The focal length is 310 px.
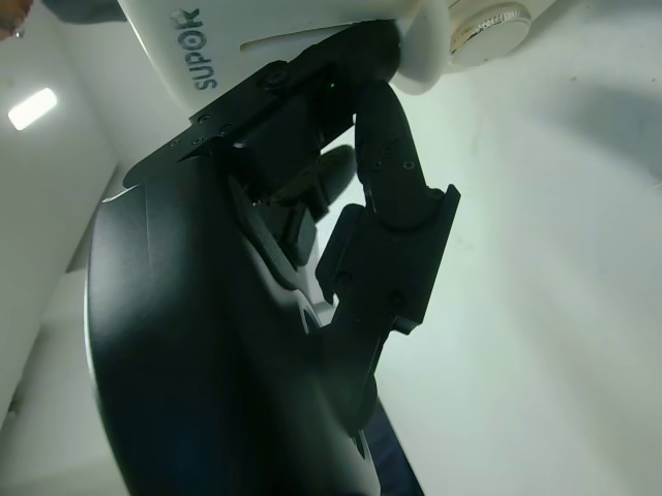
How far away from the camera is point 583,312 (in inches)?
4.59

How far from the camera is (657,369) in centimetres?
9.7

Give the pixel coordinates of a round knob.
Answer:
(486, 22)

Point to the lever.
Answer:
(424, 57)
